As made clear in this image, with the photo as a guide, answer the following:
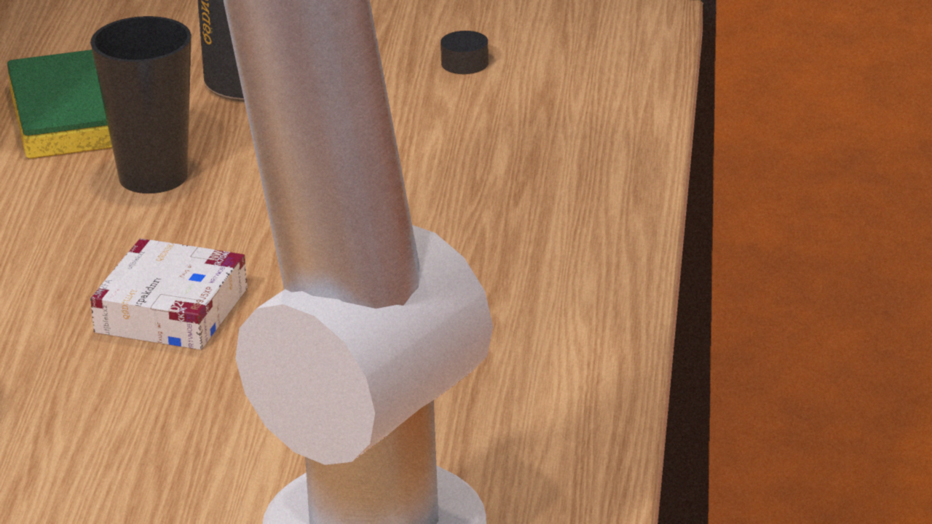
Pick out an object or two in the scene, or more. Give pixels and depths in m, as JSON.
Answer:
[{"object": "sponge", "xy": [58, 104], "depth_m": 2.294}, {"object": "box", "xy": [169, 293], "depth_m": 2.058}]

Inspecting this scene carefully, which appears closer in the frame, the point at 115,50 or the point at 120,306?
the point at 120,306

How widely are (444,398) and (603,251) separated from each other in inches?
8.14

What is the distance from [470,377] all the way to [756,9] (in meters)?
2.251

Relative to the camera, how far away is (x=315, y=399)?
1729mm

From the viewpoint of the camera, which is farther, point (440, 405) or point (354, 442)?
point (440, 405)

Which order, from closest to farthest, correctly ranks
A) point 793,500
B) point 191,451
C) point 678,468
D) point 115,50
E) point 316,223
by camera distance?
1. point 316,223
2. point 191,451
3. point 115,50
4. point 678,468
5. point 793,500

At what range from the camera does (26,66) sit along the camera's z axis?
234.7 cm

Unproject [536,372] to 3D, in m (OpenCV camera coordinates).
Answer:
(0.045, 0.071, 2.017)

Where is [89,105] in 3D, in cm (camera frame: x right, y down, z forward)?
(-27.3, -11.4, 229.2)

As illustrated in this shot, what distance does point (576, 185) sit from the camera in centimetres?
222.3

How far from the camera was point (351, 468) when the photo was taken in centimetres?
176.6

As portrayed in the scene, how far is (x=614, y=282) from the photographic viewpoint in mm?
2108

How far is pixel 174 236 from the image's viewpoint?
217.6cm

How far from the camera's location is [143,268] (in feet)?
6.846

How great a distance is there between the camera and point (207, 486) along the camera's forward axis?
191.7cm

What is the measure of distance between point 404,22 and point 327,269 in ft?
2.517

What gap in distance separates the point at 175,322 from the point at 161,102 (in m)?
0.208
